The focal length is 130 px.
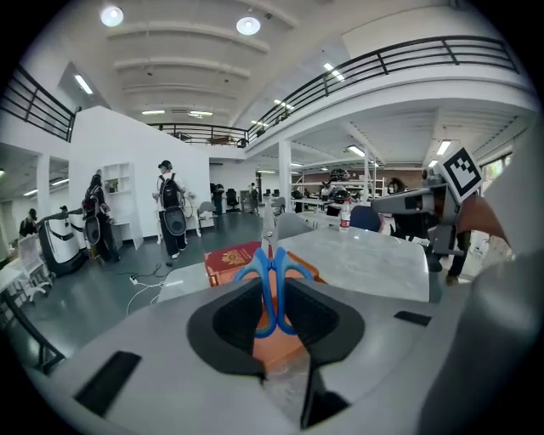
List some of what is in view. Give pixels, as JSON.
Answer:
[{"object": "scissors", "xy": [273, 289]}, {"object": "orange container", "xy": [280, 353]}]

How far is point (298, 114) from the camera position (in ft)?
7.865

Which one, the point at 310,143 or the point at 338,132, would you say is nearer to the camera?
the point at 338,132

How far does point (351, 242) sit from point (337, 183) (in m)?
1.895

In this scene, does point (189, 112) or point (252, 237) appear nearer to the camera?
point (252, 237)

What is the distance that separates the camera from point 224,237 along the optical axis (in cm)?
279.2

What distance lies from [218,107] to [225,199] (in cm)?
528.6

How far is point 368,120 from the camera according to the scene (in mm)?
2094

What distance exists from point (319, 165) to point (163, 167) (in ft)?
10.145

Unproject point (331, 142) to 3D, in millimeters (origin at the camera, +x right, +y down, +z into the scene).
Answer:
(1950, -2469, 3713)

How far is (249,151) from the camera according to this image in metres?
4.621

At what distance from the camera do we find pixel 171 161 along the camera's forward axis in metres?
2.456

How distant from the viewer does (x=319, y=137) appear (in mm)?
3433

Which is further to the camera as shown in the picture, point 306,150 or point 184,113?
point 184,113

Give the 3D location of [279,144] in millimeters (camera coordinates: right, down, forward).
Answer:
(188, -1998, 3263)

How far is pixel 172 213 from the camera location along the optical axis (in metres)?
1.768

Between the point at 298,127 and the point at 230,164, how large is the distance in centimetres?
370.7

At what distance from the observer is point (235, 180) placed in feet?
18.604
